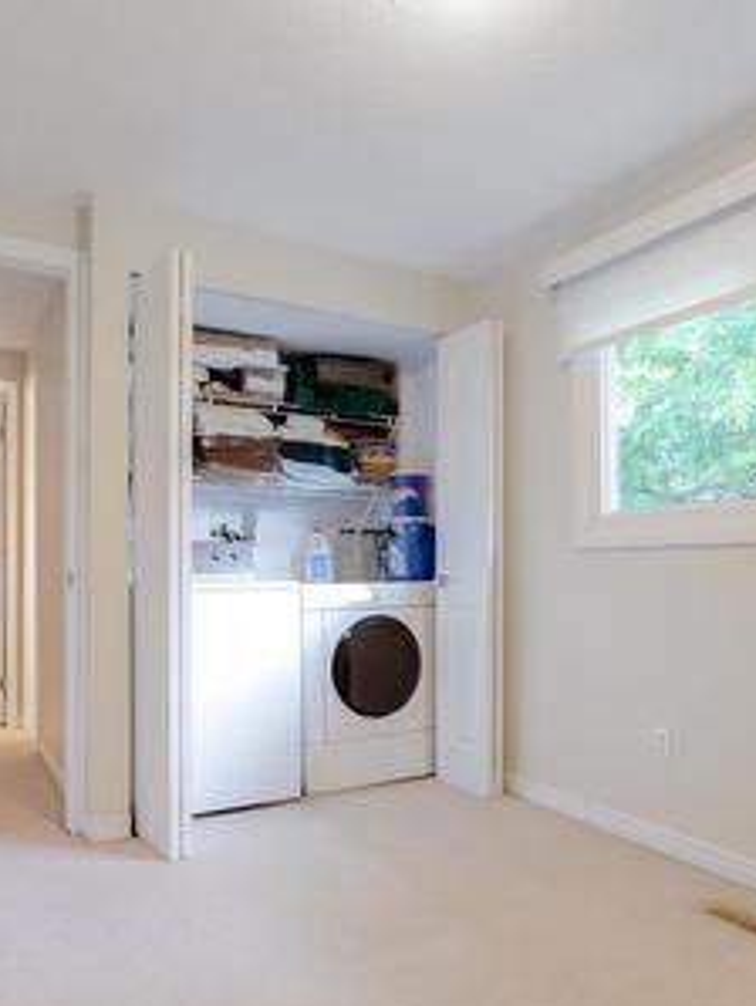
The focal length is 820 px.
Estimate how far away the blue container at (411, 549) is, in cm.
379.9
